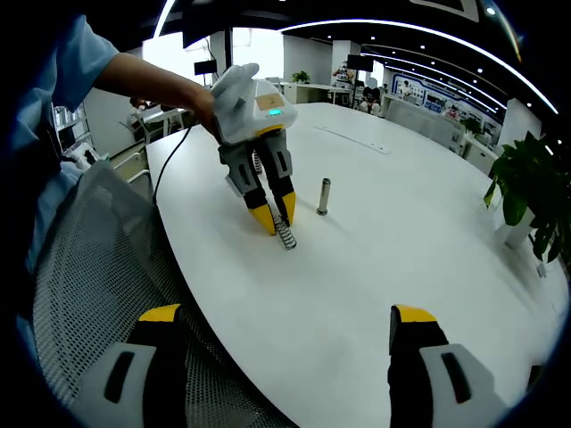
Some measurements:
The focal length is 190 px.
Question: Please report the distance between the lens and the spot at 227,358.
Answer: 0.144 metres.

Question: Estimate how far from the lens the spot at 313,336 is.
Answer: 0.159 metres.

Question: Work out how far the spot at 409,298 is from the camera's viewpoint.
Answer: 0.182 metres.

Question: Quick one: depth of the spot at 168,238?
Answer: 0.244 metres.

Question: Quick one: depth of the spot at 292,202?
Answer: 0.251 metres.

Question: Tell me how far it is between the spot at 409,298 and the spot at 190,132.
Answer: 0.862 metres.

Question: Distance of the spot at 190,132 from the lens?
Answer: 0.647 metres.

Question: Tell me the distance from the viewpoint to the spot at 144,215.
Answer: 0.265 metres.

